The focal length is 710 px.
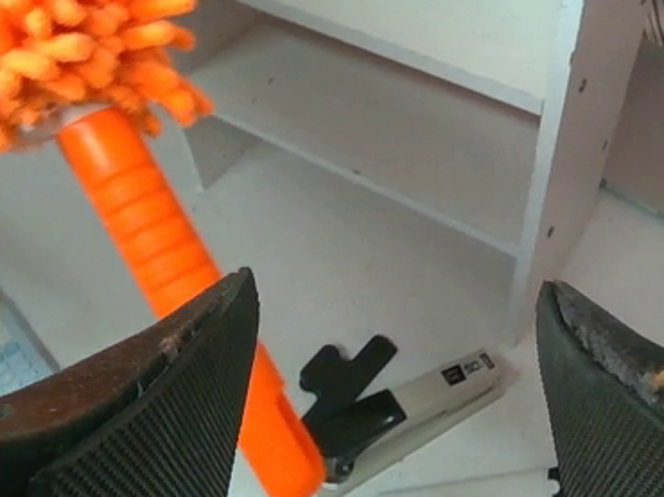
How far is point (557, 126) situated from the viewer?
0.356 m

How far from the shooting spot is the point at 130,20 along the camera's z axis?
0.216 metres

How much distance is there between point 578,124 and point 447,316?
8.56 inches

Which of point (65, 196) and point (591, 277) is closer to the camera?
point (591, 277)

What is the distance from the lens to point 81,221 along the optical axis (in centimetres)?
66.7

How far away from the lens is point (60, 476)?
0.069 metres

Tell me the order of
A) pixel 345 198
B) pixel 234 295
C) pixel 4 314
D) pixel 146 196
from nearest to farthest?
pixel 234 295
pixel 146 196
pixel 4 314
pixel 345 198

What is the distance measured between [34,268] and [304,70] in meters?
0.289

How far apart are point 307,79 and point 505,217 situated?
20.5cm

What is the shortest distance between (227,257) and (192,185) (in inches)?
3.78

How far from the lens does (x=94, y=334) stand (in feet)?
1.939

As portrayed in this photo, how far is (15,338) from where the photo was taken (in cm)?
57.9

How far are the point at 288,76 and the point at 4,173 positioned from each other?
1.054 ft

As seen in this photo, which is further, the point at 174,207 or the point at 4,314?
the point at 4,314

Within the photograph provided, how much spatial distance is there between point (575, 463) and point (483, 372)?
1.273 ft

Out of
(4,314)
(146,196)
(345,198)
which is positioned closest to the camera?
(146,196)

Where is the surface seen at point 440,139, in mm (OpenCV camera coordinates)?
(80, -81, 516)

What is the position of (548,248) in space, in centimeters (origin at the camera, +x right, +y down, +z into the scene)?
(14.9, 0.0, 47.8)

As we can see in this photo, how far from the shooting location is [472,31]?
0.388m

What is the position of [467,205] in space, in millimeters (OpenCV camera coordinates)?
(93, -30, 477)

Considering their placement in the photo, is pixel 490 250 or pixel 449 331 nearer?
pixel 449 331

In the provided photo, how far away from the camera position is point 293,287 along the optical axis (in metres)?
0.597

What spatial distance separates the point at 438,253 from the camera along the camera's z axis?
60.3 cm
